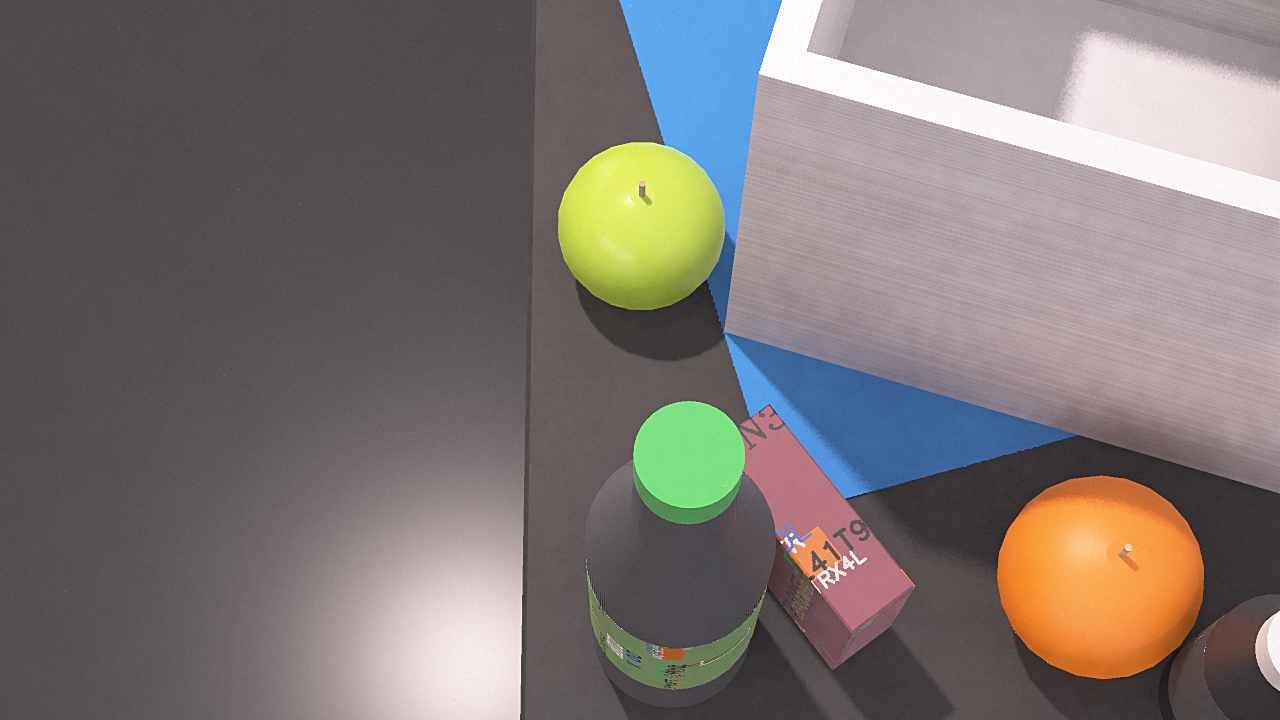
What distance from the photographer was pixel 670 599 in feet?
1.952

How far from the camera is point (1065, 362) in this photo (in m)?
0.712

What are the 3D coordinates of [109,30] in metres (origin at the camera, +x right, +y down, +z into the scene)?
(-0.458, -0.284, 1.708)

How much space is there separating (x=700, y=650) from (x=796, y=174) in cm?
15.6

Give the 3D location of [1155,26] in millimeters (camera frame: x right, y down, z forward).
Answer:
(217, -140, 832)

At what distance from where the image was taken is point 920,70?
32.45 inches

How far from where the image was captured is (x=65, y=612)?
1.540 m

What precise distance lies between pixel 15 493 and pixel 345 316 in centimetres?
29.6

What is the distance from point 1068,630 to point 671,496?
227mm

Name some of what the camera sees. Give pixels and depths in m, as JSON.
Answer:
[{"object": "bottle", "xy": [678, 559], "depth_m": 0.578}]

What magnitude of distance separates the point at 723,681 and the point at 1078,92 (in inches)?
11.44

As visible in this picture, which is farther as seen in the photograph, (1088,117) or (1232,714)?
(1088,117)

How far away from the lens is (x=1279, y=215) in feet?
1.860

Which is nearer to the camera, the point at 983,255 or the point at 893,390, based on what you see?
the point at 983,255

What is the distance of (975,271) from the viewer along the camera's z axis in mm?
663

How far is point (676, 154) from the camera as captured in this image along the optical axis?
0.759m

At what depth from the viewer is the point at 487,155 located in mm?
1671

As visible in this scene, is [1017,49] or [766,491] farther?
[1017,49]
